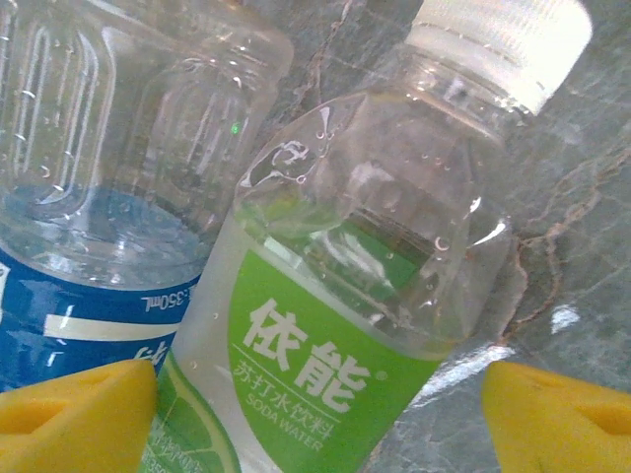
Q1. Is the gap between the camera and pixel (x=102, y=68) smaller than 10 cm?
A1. yes

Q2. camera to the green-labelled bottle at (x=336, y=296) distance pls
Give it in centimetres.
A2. 6.8

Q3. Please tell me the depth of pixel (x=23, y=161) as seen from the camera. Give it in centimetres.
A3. 8.0

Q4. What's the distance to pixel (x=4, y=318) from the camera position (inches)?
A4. 3.6

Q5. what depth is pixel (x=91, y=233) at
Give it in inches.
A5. 3.4

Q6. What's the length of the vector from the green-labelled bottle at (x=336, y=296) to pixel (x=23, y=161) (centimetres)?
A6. 7.2

